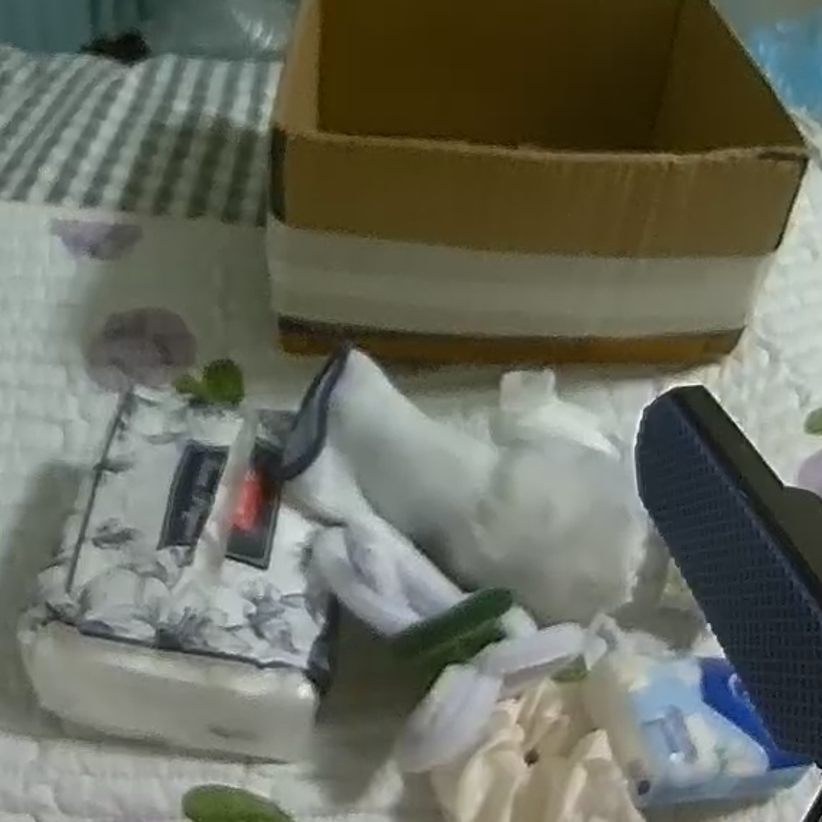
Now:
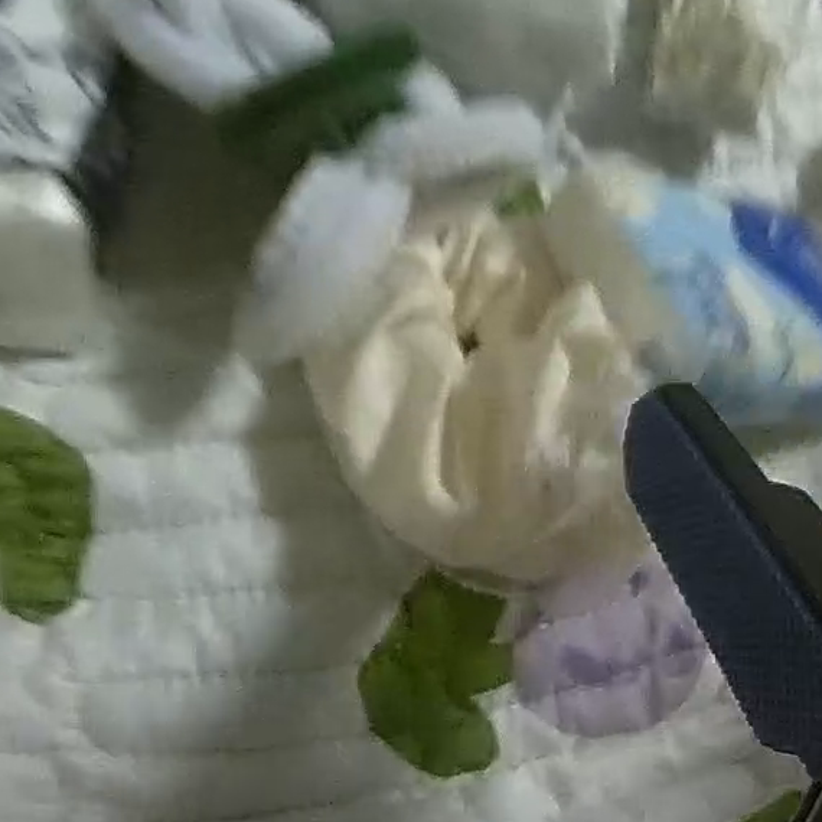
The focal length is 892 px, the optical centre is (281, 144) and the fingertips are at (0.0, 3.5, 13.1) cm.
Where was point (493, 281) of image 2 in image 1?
[548, 723]
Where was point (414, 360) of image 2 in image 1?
[497, 771]
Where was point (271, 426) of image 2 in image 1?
[409, 806]
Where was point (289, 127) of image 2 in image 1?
[435, 649]
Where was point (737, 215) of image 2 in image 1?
[706, 675]
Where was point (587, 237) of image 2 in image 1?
[604, 701]
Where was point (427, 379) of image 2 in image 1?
[505, 781]
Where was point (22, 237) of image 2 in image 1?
[280, 705]
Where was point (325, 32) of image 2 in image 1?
[458, 590]
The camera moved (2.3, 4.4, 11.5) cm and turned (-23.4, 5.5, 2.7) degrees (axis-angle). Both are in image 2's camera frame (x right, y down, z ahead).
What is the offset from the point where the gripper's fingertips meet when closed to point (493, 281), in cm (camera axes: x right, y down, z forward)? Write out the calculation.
Match in image 1: (548, 723)
Lens distortion: too large to triangulate
Estimated depth ≈ 15.9 cm
Right of the camera = (x - centre x) · depth / focal length = (493 - 281) · 15.9 / 892 = 3.8 cm
Down from the camera = (y - centre y) · depth / focal length = (281 - 144) · 15.9 / 892 = 2.4 cm
From the fingertips = (right, down, depth) - fingertips = (3.8, 2.4, 15.9) - (0.0, 3.5, 13.1) = (3.8, -1.1, 2.8) cm
If I closed now, would that point be between the fingertips? no
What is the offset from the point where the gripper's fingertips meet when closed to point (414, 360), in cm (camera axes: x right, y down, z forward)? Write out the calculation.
Match in image 1: (497, 771)
Lens distortion: too large to triangulate
Estimated depth ≈ 14.6 cm
Right of the camera = (x - centre x) · depth / focal length = (414 - 281) · 14.6 / 892 = 2.2 cm
Down from the camera = (y - centre y) · depth / focal length = (360 - 144) · 14.6 / 892 = 3.5 cm
From the fingertips = (right, down, depth) - fingertips = (2.2, 3.5, 14.6) - (0.0, 3.5, 13.1) = (2.2, 0.0, 1.5) cm
If I closed now, would that point be between the fingertips? maybe
